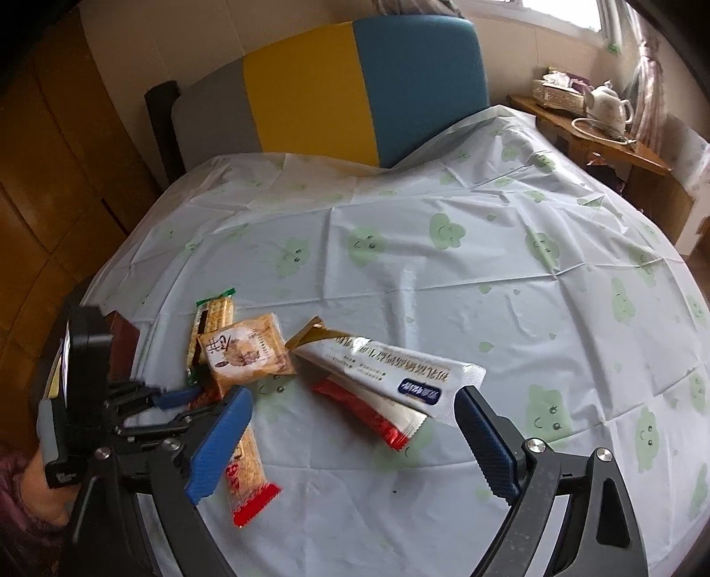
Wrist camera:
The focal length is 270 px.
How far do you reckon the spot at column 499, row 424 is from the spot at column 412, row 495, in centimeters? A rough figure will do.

12 cm

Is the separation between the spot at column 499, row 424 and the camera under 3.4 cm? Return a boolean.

false

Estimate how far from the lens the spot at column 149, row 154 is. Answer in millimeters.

978 mm

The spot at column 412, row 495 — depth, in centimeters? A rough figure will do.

16 cm

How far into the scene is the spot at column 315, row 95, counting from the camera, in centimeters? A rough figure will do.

62 cm

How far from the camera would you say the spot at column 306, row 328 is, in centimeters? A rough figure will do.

25 cm

